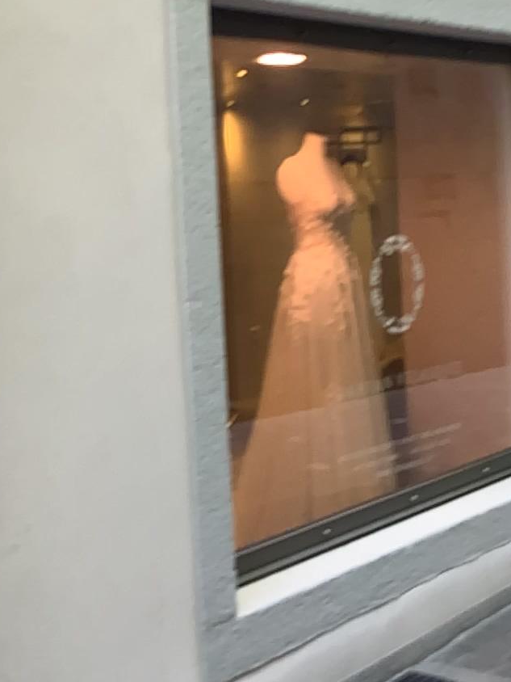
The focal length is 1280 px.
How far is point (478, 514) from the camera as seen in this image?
4659mm

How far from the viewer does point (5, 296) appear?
9.28 feet

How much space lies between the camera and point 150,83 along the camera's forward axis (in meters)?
3.20

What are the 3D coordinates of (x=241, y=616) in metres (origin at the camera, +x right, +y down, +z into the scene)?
(-0.04, 0.75, 3.60)

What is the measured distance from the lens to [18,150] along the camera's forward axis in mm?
2832

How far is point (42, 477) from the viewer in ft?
9.68

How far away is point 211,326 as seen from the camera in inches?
135

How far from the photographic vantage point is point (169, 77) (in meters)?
3.26

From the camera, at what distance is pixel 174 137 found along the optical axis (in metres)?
3.29

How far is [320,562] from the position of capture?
4.02m
